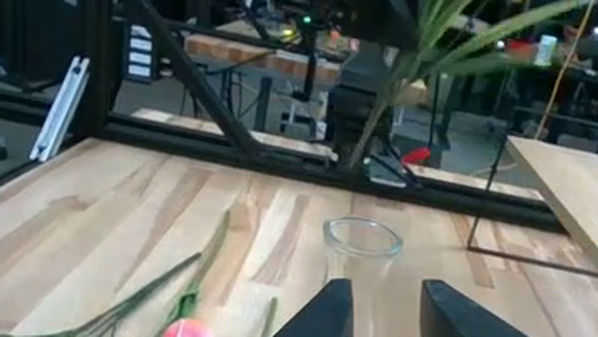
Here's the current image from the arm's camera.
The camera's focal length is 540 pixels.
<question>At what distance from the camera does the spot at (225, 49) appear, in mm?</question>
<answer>About 1835 mm</answer>
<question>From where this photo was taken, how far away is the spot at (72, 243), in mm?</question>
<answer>About 526 mm</answer>
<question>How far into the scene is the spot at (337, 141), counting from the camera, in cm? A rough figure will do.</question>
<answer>About 73 cm</answer>
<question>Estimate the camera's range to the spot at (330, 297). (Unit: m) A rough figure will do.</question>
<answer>About 0.09 m</answer>
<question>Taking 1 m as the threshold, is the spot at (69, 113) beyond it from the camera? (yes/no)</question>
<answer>No</answer>
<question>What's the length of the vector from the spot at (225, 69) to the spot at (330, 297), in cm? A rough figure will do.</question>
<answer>About 182 cm</answer>
